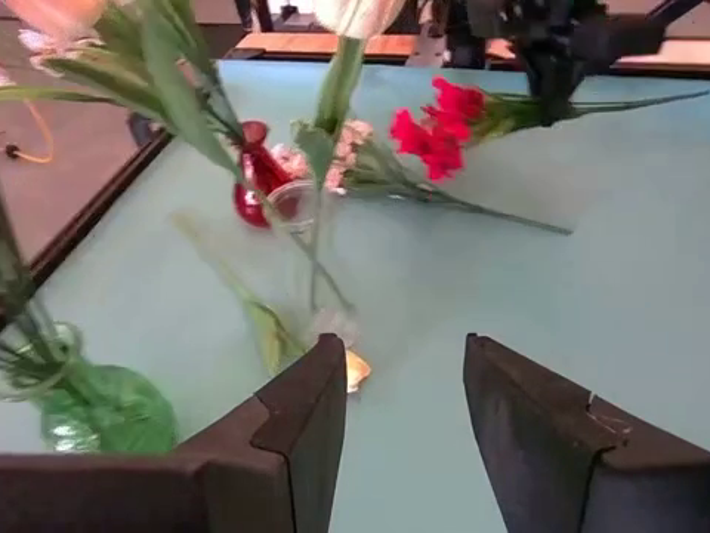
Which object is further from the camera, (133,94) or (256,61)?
(256,61)

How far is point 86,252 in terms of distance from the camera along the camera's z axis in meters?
0.517

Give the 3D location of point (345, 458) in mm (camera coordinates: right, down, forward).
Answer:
(-7, 138, 344)

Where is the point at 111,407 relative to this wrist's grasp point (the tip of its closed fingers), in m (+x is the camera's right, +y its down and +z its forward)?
(-0.163, 0.068, 0.189)

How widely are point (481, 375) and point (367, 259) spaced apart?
0.376 m

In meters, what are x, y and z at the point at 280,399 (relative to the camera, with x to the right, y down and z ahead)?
(-0.011, 0.020, 0.073)

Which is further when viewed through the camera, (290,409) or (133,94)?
(133,94)

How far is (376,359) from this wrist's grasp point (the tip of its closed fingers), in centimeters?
29.1

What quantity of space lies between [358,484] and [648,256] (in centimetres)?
32.9

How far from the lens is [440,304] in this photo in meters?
0.424

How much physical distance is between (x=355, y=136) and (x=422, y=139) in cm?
15.3

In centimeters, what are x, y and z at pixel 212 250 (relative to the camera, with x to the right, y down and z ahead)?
(-14.7, -1.6, 49.9)

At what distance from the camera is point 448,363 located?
15.14 inches

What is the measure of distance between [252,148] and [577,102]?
39.9cm

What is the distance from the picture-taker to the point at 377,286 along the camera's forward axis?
0.445 m

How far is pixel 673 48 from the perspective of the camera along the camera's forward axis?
664 millimetres

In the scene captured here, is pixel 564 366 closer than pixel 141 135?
Yes

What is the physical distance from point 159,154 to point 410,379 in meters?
0.457

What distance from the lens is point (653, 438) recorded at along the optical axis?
0.060 m

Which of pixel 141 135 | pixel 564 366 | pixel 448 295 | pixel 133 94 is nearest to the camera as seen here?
pixel 133 94

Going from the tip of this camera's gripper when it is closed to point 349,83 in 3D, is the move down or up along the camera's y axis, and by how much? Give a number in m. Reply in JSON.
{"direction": "up", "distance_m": 0.101}

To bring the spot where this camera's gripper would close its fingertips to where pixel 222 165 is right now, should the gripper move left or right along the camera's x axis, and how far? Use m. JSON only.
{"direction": "left", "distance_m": 0.086}

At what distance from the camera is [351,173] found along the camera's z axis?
53.2 cm

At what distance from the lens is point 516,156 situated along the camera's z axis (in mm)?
549

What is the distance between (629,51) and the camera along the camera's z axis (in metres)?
0.348

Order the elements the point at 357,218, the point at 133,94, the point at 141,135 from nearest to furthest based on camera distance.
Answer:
the point at 133,94, the point at 357,218, the point at 141,135

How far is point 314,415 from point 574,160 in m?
0.548
